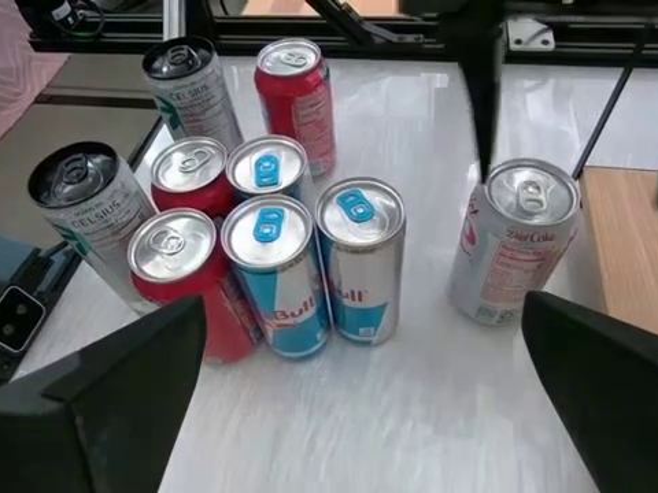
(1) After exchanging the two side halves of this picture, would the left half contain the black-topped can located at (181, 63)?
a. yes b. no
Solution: b.
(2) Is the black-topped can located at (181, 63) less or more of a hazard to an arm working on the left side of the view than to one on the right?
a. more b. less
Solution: a.
